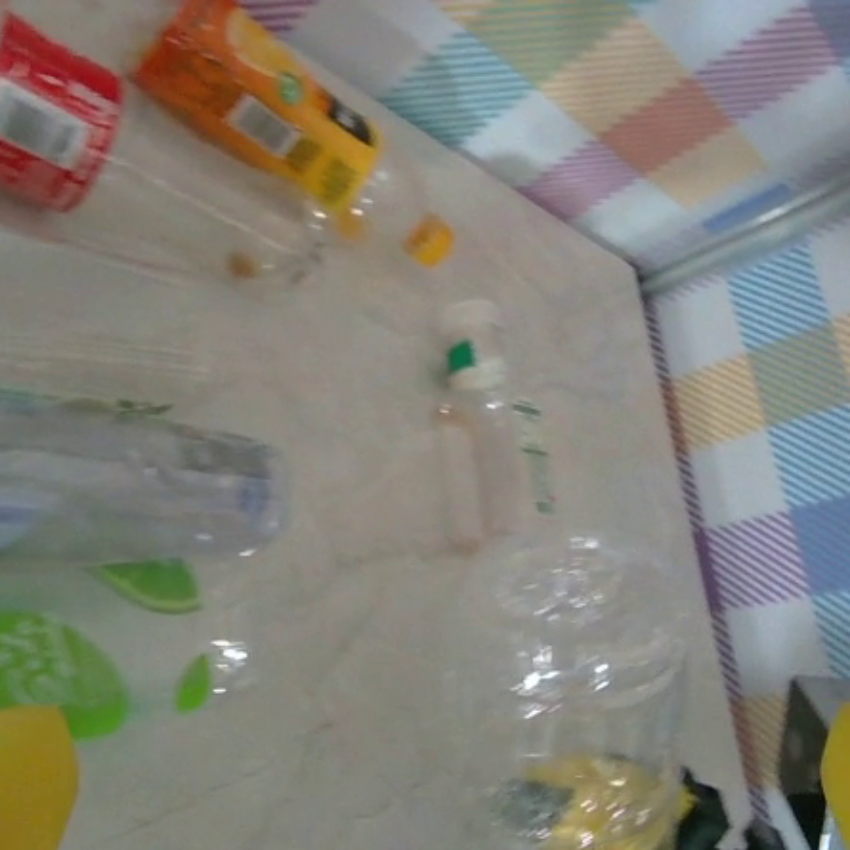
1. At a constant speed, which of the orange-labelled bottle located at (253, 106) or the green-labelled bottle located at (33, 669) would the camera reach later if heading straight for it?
the orange-labelled bottle
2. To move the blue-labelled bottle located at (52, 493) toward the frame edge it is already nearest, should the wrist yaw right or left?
right
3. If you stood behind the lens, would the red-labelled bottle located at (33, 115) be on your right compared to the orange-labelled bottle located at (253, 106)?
no
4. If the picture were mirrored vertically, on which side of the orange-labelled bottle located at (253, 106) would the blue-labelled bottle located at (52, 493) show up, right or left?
left
